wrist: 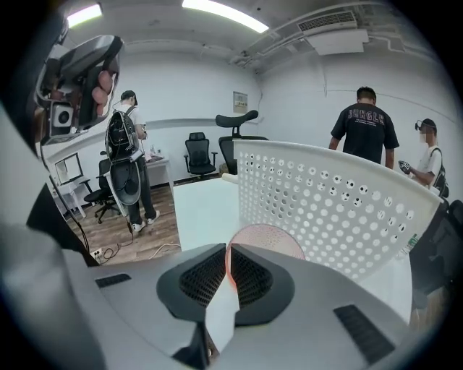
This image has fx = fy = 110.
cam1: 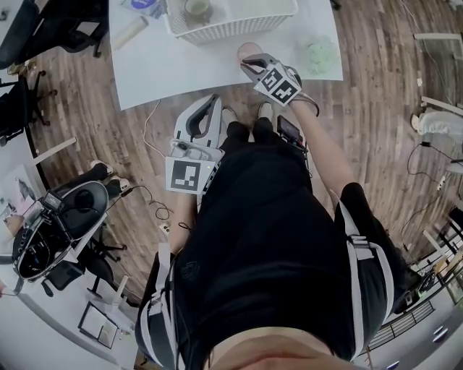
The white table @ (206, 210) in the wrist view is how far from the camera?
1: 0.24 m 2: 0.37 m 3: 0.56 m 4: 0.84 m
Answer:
2
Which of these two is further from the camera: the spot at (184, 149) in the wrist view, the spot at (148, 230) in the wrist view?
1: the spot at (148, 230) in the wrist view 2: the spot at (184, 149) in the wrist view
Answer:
2
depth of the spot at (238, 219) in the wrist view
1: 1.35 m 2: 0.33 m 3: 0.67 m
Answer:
2
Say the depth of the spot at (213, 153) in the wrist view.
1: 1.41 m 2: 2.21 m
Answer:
2
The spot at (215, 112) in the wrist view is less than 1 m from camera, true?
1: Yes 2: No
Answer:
2
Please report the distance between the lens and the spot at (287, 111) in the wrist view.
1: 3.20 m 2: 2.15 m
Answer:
2
